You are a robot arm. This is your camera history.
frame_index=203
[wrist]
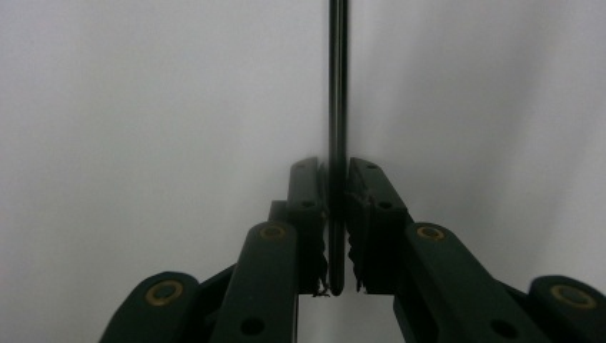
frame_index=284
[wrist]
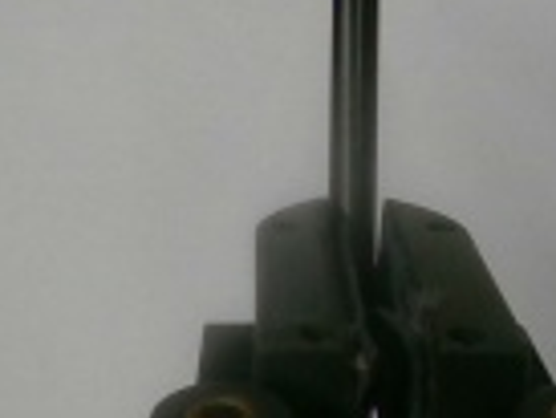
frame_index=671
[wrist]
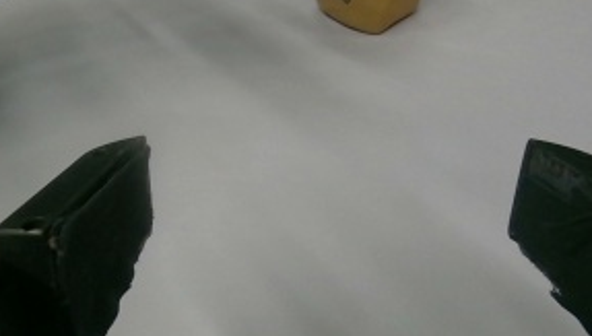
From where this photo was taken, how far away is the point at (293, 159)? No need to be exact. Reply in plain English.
Looking through the camera, the point at (293, 159) is about 272 mm away.
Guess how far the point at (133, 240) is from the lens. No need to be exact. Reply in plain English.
From the viewpoint of this photo, the point at (133, 240) is 85 mm away.
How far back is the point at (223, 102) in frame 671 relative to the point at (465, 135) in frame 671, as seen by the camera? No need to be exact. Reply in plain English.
Relative to the camera, the point at (223, 102) in frame 671 is deeper than the point at (465, 135) in frame 671 by 46 mm.
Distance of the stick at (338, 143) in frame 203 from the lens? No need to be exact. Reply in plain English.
The distance from the camera to the stick at (338, 143) in frame 203 is 99 mm.
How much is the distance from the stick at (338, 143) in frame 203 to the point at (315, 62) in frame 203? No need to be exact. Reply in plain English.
The real-world distance between the stick at (338, 143) in frame 203 and the point at (315, 62) in frame 203 is approximately 28 mm.
